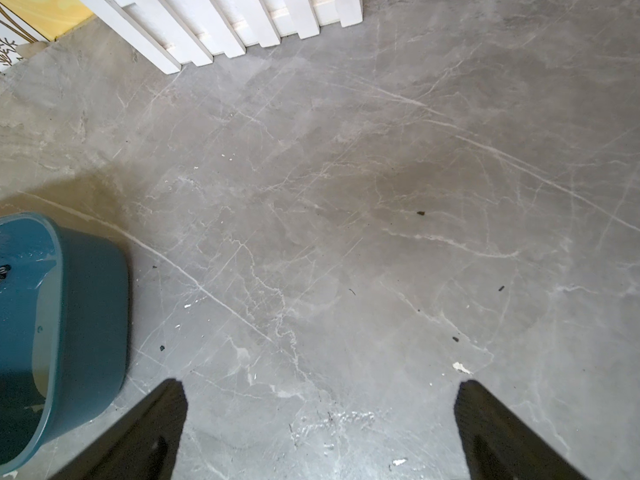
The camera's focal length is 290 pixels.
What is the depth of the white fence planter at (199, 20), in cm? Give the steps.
Real size ≈ 21.1 cm
Edge pixels: (103, 20), (361, 20)
Apparent size = 361 - 103 = 258 px
Distance = focal length * real size / apparent size = 290 * 21.1 / 258 = 23.7 cm
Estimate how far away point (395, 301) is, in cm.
20.2
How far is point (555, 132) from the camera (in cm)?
19.3
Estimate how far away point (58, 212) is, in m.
0.312
